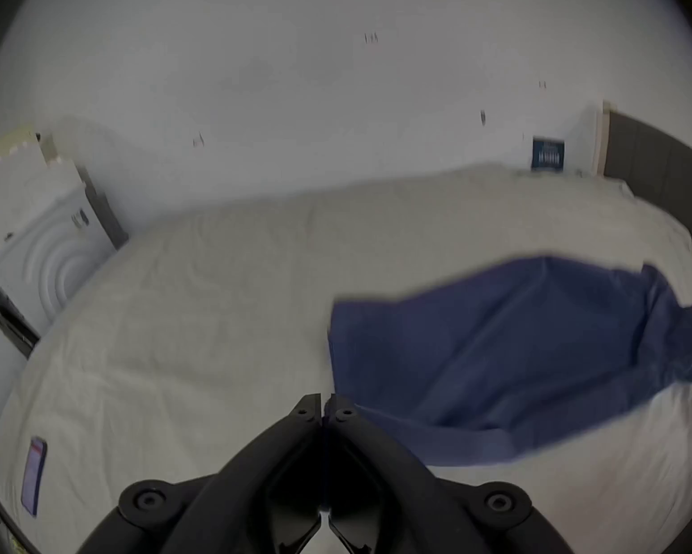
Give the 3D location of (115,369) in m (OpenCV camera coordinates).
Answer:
(-0.374, 0.150, 0.279)

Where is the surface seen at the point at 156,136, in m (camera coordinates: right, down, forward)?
(-0.697, -0.543, 0.678)

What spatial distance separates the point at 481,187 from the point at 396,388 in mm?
593

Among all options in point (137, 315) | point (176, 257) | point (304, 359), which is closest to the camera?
point (304, 359)

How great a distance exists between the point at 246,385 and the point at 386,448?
0.23 metres

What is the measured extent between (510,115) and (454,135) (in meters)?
0.23

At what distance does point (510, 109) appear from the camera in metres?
0.63

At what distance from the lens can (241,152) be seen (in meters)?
0.76

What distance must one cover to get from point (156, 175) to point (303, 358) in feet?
3.30

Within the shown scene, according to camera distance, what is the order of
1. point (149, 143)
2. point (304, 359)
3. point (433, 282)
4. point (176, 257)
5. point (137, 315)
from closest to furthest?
point (304, 359), point (433, 282), point (137, 315), point (176, 257), point (149, 143)

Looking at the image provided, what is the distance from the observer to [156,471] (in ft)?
0.55

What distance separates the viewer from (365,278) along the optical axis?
1.226ft

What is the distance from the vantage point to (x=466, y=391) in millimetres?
210

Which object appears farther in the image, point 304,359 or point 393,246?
point 393,246

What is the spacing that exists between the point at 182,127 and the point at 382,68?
0.70 meters

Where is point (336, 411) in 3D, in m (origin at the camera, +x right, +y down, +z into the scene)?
(-0.003, 0.052, 0.089)

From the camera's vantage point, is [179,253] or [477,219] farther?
[179,253]

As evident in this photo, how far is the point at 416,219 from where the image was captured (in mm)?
497

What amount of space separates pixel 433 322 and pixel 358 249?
7.99 inches

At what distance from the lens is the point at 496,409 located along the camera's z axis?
18.6 cm

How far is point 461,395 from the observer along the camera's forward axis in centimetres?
20.8

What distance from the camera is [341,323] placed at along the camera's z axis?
30.6 centimetres

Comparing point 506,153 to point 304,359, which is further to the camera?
point 506,153
